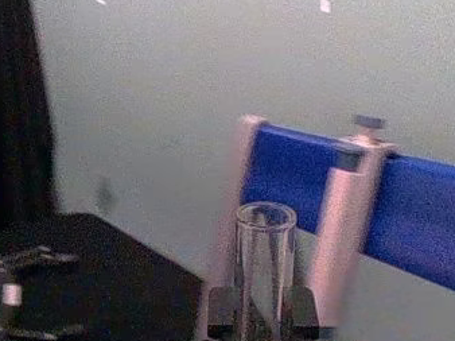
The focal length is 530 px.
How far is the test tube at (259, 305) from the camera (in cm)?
14.5
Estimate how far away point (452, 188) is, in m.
0.30
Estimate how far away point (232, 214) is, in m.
0.43
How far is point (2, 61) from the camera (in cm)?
96.8
